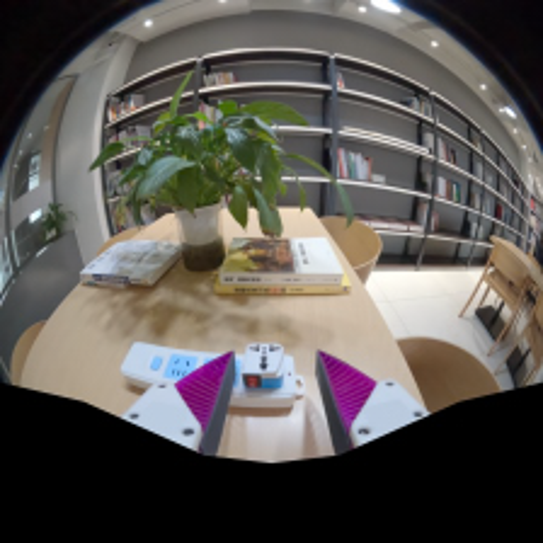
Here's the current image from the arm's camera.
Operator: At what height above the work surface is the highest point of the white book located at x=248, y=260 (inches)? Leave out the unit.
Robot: 2
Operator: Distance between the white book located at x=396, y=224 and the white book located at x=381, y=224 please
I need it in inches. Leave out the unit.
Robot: 8
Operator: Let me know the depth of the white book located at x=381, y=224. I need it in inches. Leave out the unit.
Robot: 66
